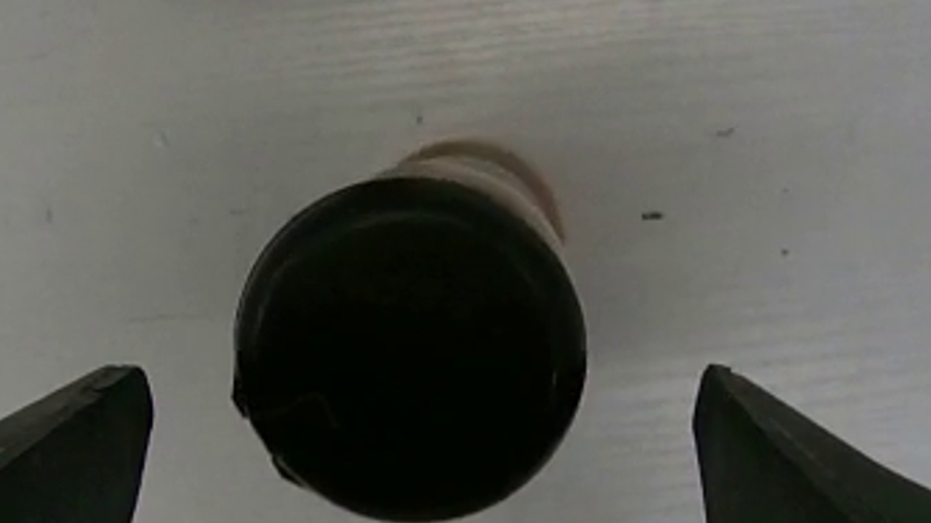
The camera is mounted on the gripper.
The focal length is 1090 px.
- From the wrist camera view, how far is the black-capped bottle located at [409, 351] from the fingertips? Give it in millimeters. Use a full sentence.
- The black-capped bottle located at [409, 351] is located 30 mm from the end effector's fingertips.
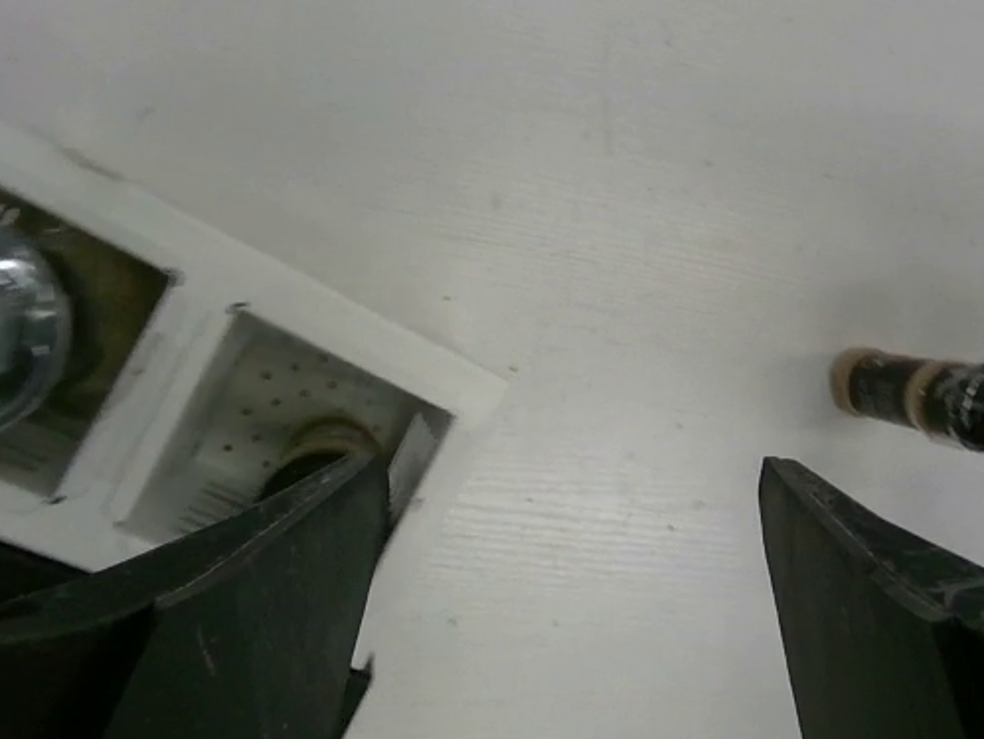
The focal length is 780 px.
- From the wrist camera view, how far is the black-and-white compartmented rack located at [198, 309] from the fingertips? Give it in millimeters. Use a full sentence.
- The black-and-white compartmented rack located at [198, 309] is located 141 mm from the end effector's fingertips.
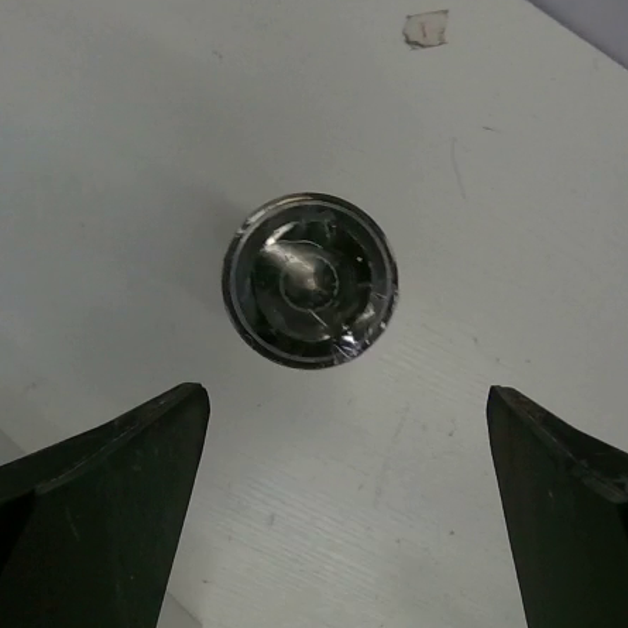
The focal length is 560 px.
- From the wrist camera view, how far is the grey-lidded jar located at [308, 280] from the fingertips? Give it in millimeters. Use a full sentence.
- The grey-lidded jar located at [308, 280] is located 62 mm from the end effector's fingertips.
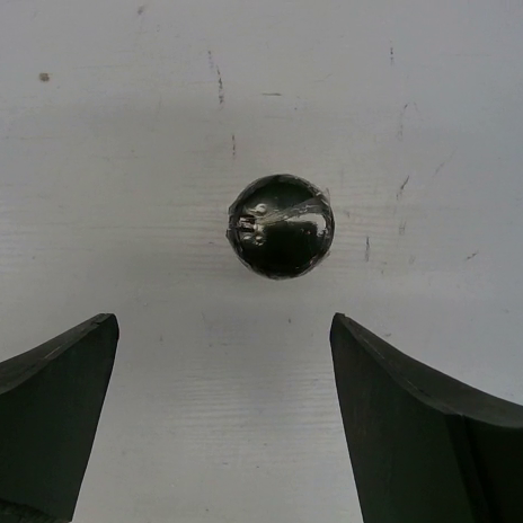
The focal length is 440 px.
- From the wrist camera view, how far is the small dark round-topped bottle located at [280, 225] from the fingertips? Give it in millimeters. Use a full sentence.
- The small dark round-topped bottle located at [280, 225] is located 46 mm from the end effector's fingertips.
